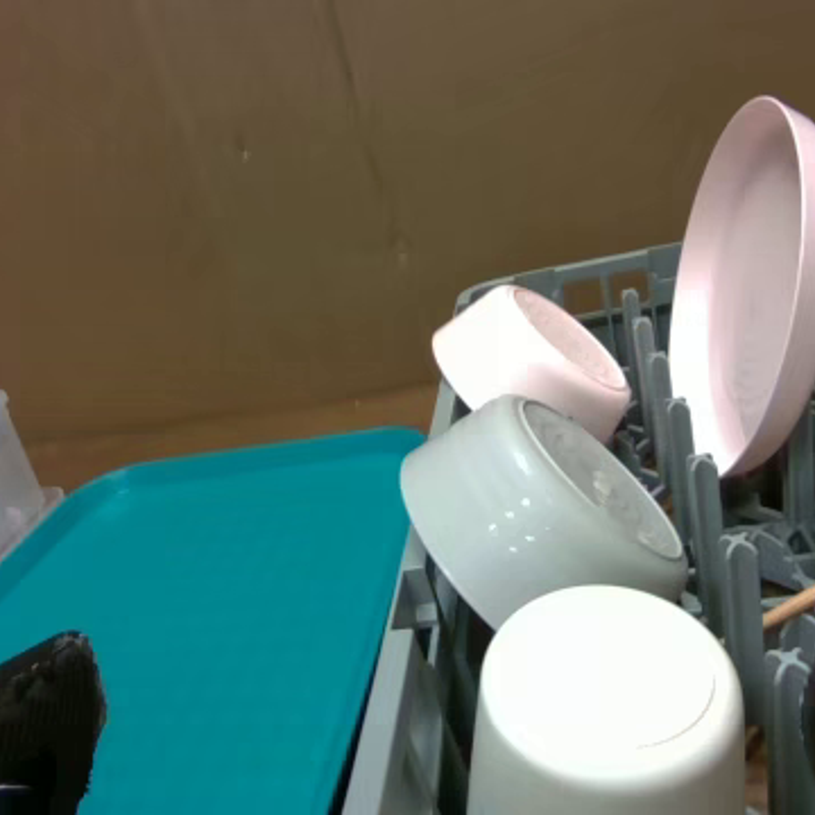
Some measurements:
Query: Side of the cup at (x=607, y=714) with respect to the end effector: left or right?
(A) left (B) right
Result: B
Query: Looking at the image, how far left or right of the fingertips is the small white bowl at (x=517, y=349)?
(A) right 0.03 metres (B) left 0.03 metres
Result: A
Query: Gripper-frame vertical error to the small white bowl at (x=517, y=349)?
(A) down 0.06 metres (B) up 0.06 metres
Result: A
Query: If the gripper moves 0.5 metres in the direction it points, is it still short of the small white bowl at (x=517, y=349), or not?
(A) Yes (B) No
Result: B
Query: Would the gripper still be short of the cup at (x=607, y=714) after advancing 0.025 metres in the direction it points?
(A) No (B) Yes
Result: B
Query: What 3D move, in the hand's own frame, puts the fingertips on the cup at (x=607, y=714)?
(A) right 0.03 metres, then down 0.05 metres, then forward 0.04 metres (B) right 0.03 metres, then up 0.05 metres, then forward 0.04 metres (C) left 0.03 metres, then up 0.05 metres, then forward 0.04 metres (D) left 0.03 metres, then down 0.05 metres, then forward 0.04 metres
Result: A
